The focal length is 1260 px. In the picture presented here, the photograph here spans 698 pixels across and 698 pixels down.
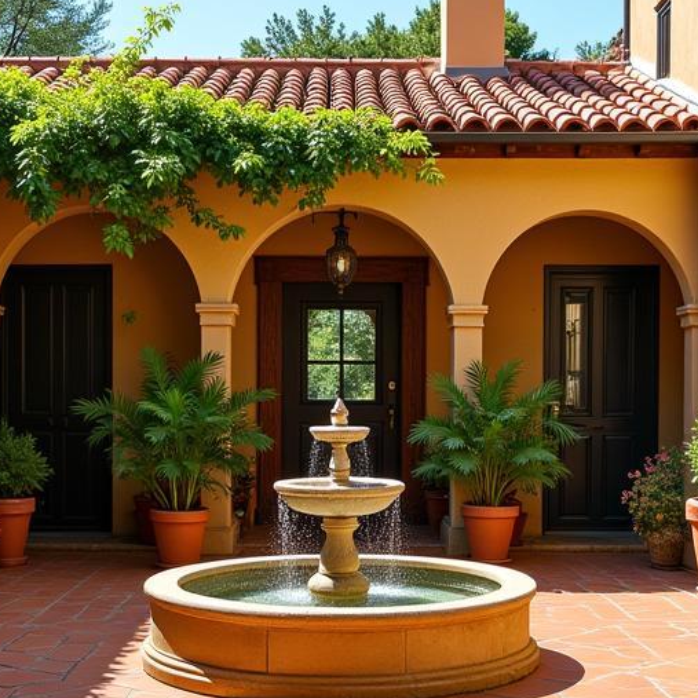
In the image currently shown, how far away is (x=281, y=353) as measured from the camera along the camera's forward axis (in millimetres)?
13779

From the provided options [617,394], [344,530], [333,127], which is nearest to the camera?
[344,530]

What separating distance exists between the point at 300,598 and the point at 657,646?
2.28m

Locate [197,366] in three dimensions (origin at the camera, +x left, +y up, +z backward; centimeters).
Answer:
(141, -17, -1171)

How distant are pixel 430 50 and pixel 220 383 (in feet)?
60.5

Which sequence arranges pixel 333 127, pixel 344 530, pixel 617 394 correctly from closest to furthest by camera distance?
pixel 344 530, pixel 333 127, pixel 617 394

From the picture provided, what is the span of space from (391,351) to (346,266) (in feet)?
11.0

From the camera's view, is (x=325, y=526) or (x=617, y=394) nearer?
(x=325, y=526)

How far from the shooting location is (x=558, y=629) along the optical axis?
27.7 feet

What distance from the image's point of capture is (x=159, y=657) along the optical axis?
7.06 m

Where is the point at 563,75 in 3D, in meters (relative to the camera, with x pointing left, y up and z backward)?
(-2.39, 3.04, -14.34)

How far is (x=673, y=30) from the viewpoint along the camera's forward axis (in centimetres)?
1296

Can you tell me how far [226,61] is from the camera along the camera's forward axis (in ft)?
48.7

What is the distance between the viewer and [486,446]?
1128 centimetres

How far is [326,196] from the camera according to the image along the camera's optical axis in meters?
11.8

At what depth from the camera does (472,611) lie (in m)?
6.79

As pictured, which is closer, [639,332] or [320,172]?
[320,172]

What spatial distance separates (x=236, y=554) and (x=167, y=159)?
3.67 metres

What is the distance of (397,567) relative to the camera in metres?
8.88

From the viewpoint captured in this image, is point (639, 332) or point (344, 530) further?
point (639, 332)

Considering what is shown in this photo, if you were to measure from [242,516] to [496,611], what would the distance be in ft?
21.2

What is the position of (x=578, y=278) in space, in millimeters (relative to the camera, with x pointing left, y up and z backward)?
(-2441, 737, -13533)

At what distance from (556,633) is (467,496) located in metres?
3.33
